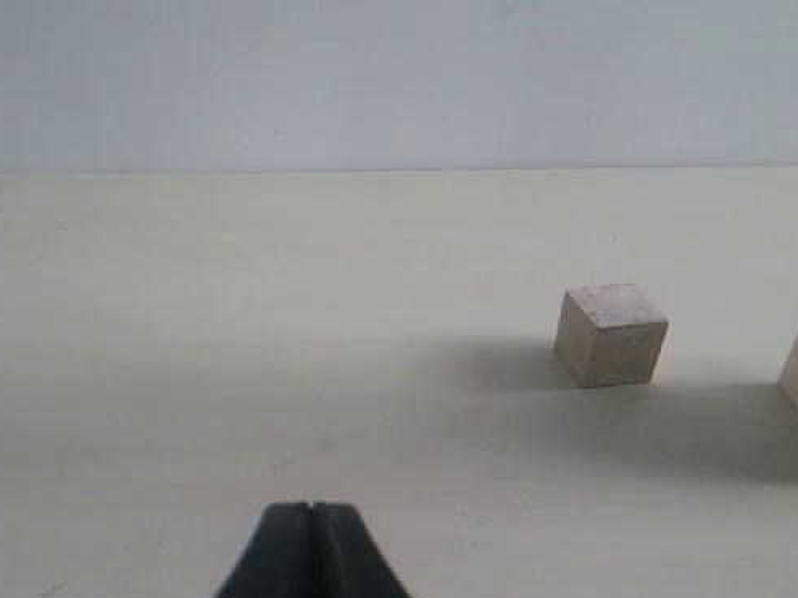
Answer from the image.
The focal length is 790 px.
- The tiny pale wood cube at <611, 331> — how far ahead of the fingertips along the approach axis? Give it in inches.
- Approximately 11.3 inches.
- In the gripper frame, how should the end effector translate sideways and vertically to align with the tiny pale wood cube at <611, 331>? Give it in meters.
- Right: 0.153 meters, down: 0.062 meters.
